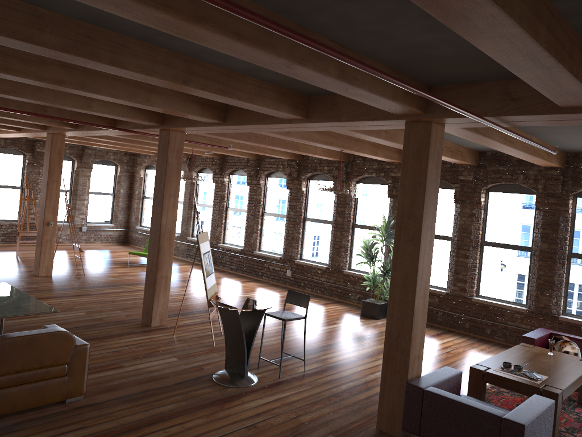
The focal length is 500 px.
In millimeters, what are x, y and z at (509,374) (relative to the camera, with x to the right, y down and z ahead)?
(2345, 1924, 5402)

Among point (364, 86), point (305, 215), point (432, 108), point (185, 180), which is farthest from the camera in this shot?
point (305, 215)

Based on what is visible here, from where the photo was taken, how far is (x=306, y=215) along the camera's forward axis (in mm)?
12368

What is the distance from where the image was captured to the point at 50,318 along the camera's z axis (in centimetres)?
776

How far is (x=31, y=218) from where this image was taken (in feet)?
49.9

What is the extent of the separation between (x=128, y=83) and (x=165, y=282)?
349 cm

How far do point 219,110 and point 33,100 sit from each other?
2324 mm

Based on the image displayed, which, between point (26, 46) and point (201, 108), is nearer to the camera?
point (26, 46)

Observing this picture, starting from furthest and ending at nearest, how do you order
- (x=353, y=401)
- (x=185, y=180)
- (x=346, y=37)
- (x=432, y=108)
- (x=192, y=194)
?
(x=192, y=194) → (x=185, y=180) → (x=353, y=401) → (x=432, y=108) → (x=346, y=37)

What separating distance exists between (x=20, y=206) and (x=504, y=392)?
12.2 meters

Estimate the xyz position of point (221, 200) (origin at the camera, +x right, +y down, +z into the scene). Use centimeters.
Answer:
(-198, 14, 1432)

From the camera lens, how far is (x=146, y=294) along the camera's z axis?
313 inches

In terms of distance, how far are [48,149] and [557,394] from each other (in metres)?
10.2

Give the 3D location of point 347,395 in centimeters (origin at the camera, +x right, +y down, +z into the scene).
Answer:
(65, 232, 583)

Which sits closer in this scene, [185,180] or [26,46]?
[26,46]

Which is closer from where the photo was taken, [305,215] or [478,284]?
[478,284]

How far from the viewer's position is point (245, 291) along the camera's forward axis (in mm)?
11320

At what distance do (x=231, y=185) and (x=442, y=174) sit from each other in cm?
648

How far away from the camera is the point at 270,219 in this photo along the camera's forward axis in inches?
518

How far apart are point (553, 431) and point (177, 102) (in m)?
5.41

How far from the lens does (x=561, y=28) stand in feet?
9.26

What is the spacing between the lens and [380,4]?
291cm

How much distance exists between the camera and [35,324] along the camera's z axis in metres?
7.42
